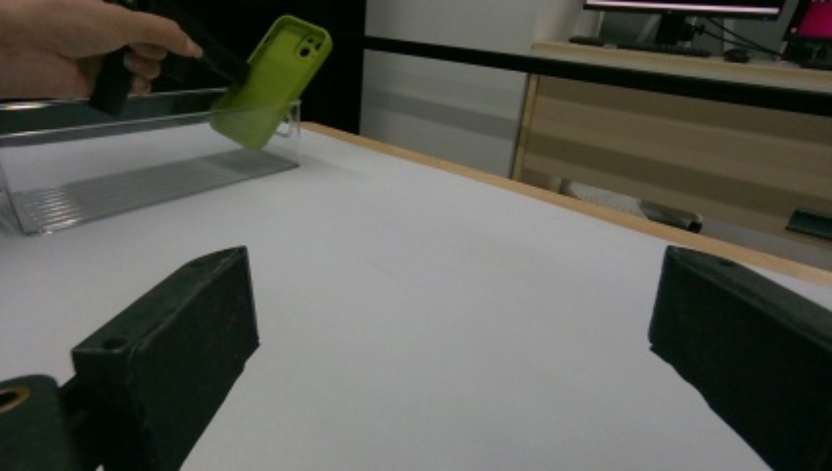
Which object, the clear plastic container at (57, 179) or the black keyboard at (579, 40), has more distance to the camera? the black keyboard
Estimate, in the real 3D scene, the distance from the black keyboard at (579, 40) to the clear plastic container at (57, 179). around 1583 millimetres
